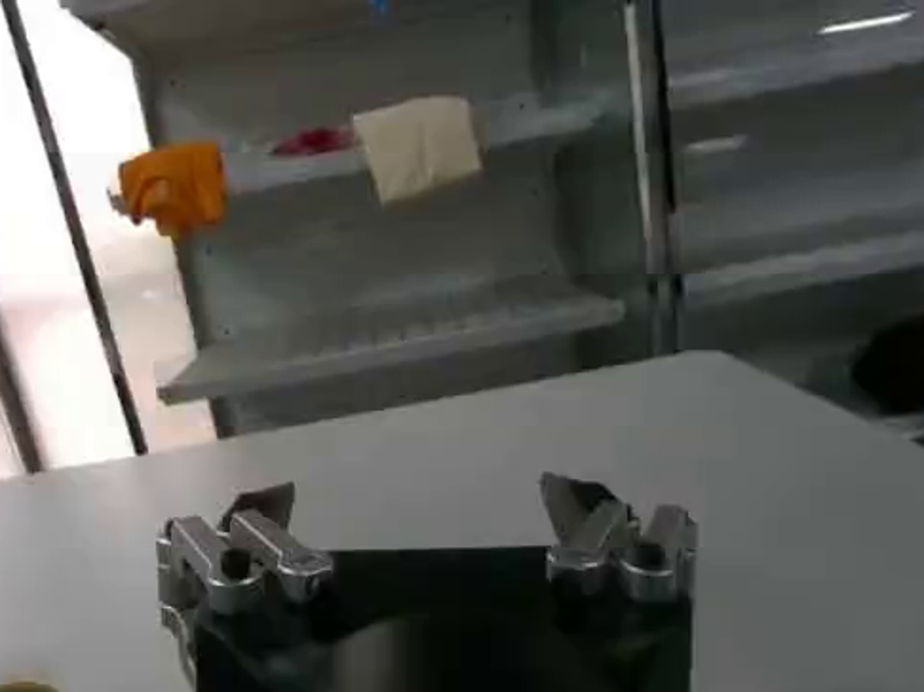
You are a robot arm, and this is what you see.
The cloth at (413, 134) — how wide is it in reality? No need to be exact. roughly 0.19 m
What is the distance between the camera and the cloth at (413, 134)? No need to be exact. 1.12 m, roughly.
